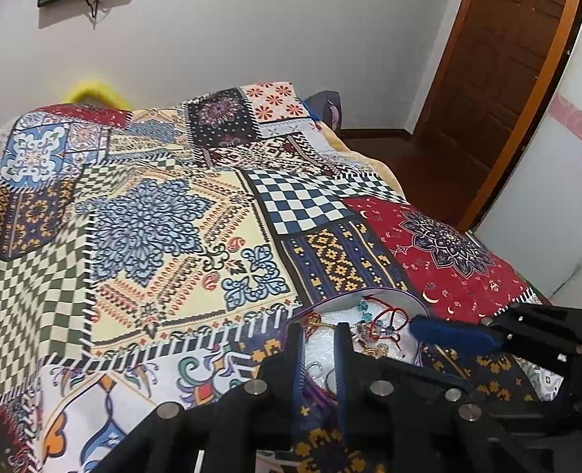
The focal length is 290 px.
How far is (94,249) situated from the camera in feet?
0.727

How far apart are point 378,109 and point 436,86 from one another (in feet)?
1.551

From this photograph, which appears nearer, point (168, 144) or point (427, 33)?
point (168, 144)

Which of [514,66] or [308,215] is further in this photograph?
[514,66]

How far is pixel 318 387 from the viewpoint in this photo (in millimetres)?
149

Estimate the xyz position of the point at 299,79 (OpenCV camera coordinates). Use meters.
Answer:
(0.027, -0.837, 1.369)

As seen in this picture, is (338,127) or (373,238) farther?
(338,127)

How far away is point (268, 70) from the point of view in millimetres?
1253

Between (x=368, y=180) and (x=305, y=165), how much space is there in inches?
4.55

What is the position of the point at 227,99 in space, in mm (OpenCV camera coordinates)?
(-156, -322, 611)

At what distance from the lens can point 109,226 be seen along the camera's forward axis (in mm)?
239

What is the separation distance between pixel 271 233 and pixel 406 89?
6.486 ft

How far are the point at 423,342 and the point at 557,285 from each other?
1070mm

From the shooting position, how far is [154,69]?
3.234 ft

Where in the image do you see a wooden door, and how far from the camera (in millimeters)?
[502, 76], 1154 millimeters

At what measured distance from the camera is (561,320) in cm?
10.5

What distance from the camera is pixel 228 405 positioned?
0.069 m

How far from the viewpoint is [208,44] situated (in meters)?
1.025
